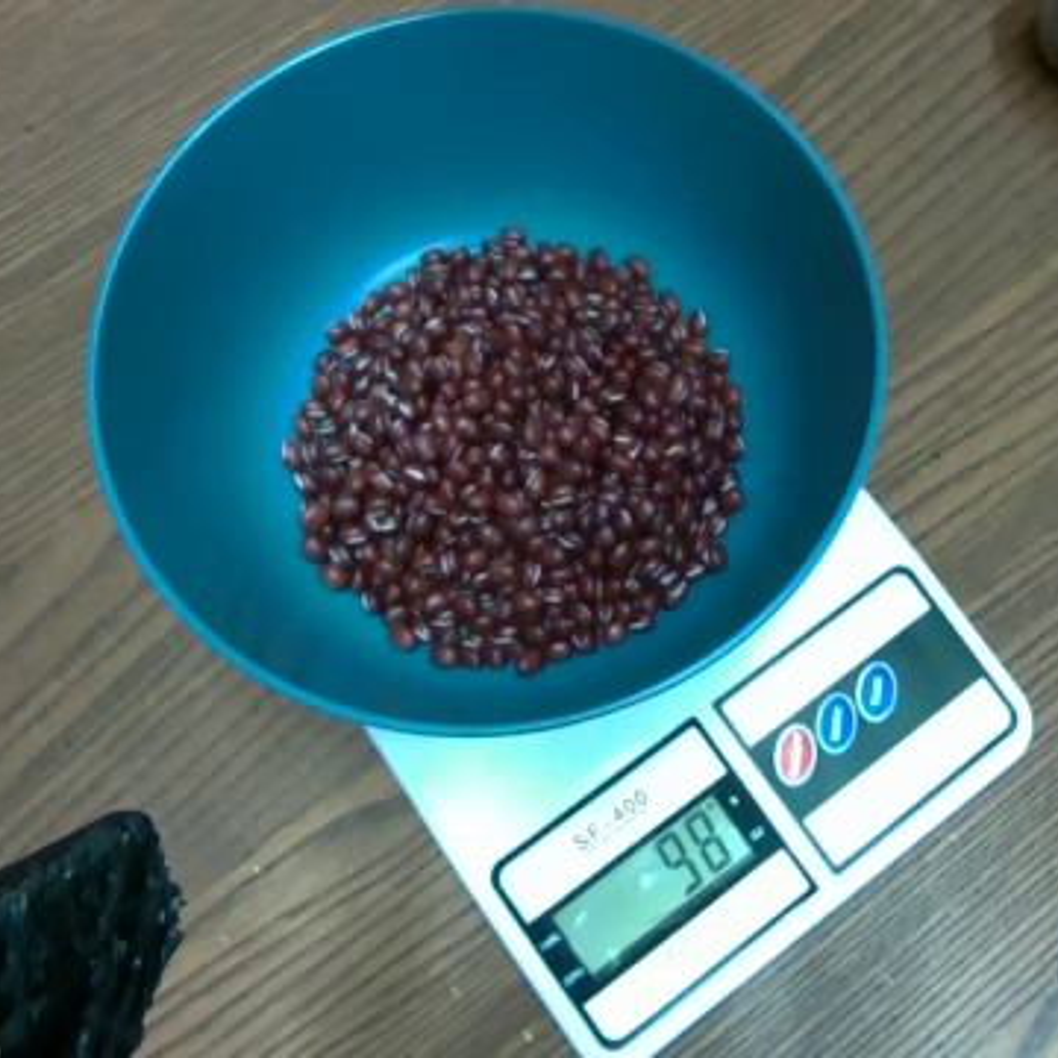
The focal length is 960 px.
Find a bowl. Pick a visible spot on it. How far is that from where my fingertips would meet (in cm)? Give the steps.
Where the fingertips would meet: pixel (628, 869), depth ≈ 9.5 cm
Bowl: pixel (462, 121), depth ≈ 24.3 cm
Ahead = object depth − fingertip depth = 24.3 − 9.5 = 14.8 cm
Right of the fingertips ≈ -4.4 cm
Down from the fingertips ≈ -13.8 cm
Total distance = √(ahead² + right² + down²) = √(14.8² + (-4.4)² + (-13.8)²) = 20.7 cm
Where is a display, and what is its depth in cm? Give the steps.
Location: (697, 850)
Edge pixels: (571, 943), (734, 827)
Size in pixels = √((734 − 571)² + (943 − 827)²) = 200 px
True size ≈ 5.1 cm
Distance = focal length × true size / size in pixels = 960 × 5.1 / 200 = 24.5 cm
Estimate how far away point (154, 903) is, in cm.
9.3
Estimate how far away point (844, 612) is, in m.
0.267
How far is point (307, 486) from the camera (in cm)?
24.8
